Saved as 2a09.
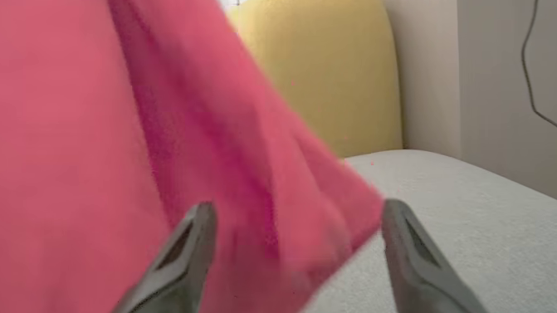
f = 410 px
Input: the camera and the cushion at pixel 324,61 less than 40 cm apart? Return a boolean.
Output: false
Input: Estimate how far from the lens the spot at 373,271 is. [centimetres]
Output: 36.0 cm
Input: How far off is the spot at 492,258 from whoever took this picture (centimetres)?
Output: 35.8 cm
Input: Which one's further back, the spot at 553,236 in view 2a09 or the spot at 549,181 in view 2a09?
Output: the spot at 549,181 in view 2a09
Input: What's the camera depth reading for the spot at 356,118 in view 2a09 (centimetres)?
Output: 81.0 cm
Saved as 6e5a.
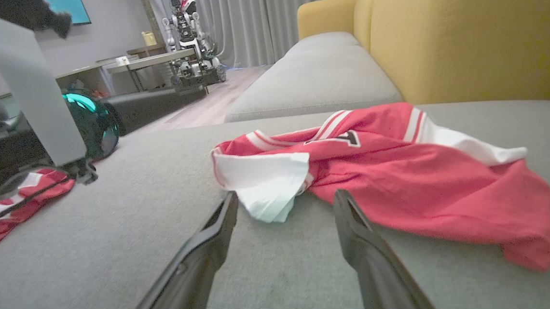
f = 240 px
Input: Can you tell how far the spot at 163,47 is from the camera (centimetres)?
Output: 290.1 cm
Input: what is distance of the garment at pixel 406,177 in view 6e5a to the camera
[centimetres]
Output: 20.8 cm
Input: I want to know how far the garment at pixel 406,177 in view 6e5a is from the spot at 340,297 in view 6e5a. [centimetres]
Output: 11.5 cm
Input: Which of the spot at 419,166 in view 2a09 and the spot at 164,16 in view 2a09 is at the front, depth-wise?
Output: the spot at 164,16 in view 2a09
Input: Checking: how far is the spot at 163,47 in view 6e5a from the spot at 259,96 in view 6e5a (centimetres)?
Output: 269.6 cm
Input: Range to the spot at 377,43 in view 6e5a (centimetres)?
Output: 116.5 cm
